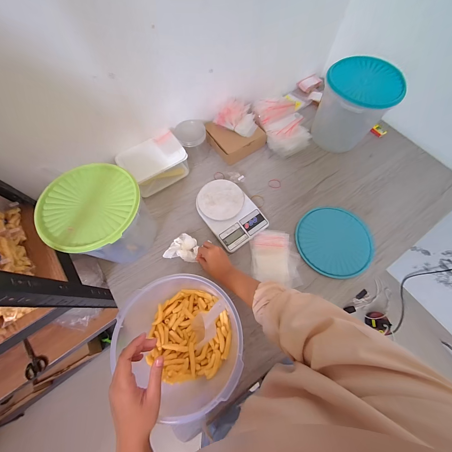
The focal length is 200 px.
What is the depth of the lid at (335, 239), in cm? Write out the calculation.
Edges: (295, 243), (373, 243)
Real span ~ 22.3 cm
Apparent span = 373 - 295 = 78 px
Depth = focal length * real span / apparent span = 200 * 22.3 / 78 = 57.2 cm
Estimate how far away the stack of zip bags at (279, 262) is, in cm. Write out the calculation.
Edges: (275, 230), (275, 282)
Real span ~ 14.2 cm
Apparent span = 282 - 230 = 52 px
Depth = focal length * real span / apparent span = 200 * 14.2 / 52 = 54.6 cm
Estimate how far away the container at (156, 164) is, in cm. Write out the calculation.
Edges: (118, 165), (174, 136)
Real span ~ 20.1 cm
Apparent span = sqrt((174 - 118)**2 + (165 - 136)**2) = 63 px
Depth = focal length * real span / apparent span = 200 * 20.1 / 63 = 63.8 cm
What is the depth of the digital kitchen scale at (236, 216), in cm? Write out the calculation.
Edges: (205, 184), (248, 241)
Real span ~ 21.3 cm
Apparent span = sqrt((248 - 205)**2 + (241 - 184)**2) = 71 px
Depth = focal length * real span / apparent span = 200 * 21.3 / 71 = 60.0 cm
